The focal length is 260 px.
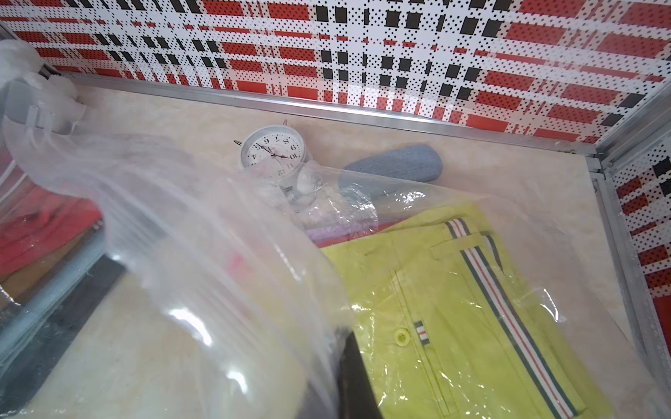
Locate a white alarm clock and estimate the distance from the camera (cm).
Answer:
(273,154), 39.9 cm

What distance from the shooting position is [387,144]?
1.562 ft

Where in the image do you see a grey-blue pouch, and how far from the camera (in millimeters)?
[393, 166], 419 millimeters

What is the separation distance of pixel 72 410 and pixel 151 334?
0.331 feet

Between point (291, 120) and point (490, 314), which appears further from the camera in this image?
point (291, 120)

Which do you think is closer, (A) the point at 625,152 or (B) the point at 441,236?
(B) the point at 441,236

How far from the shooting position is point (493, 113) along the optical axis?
0.467m

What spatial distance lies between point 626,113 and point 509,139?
6.03 inches

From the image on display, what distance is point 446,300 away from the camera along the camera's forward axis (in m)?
0.273

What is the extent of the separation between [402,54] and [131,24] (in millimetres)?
505

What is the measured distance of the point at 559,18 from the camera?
337 mm

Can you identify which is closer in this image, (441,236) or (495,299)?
(495,299)

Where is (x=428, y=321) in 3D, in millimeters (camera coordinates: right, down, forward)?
(95, 106, 265)

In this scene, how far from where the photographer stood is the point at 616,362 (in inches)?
12.14

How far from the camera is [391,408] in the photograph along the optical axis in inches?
9.25

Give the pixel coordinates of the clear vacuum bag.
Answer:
(164, 236)

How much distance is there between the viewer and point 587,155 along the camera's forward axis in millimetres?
462

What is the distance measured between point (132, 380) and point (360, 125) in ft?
1.625

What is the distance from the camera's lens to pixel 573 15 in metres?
0.330

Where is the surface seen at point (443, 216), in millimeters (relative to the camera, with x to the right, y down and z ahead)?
(134, 8, 324)
